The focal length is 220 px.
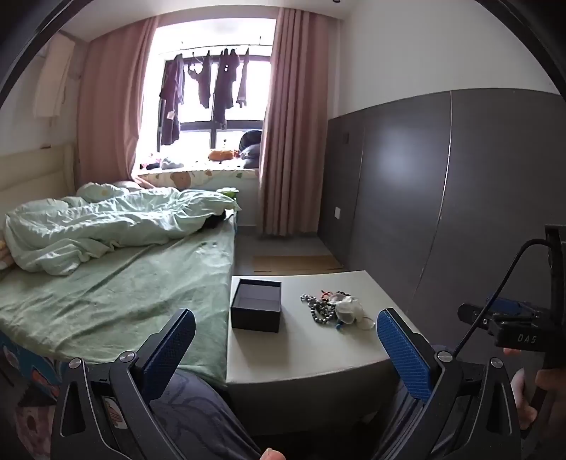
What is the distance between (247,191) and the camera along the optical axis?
78.20 inches

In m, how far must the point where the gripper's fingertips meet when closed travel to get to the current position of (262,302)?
0.347

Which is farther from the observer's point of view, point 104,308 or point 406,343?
point 104,308

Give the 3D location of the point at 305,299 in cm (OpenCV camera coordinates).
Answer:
(5.5, 14.2, 56.3)

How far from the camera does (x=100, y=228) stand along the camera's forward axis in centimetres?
68.8

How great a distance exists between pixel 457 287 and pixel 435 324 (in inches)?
7.80

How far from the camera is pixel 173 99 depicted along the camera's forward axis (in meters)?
1.702

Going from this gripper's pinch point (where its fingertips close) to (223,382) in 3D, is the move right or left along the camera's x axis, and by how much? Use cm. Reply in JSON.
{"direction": "left", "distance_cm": 10.9}

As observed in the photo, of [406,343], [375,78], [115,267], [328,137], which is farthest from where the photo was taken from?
[328,137]

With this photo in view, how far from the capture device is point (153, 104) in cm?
191.1

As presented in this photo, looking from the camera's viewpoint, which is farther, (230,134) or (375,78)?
(230,134)

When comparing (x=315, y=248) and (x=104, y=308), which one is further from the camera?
(x=315, y=248)

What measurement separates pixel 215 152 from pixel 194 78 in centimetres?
99.0

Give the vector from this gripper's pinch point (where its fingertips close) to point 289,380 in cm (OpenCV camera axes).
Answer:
(1.0, 20.0, 19.9)

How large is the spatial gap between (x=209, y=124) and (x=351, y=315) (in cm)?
290.9

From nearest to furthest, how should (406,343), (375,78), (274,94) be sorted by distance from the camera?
(406,343), (375,78), (274,94)

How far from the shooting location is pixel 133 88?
123.3cm

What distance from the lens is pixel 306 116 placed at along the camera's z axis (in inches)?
66.48

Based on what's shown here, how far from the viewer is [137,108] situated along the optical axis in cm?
134.6

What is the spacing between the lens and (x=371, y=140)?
1180mm

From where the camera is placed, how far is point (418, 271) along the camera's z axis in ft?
2.809

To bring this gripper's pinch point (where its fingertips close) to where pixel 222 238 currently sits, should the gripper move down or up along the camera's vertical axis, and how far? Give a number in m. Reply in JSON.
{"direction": "up", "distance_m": 0.068}

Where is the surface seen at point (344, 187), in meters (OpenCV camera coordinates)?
(0.465, -0.452, 1.611)

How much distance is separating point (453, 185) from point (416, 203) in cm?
24.0

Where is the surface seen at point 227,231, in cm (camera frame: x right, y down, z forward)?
(-27.5, -7.0, 102.2)

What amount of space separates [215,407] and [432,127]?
1139 mm

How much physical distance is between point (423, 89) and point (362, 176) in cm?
72.8
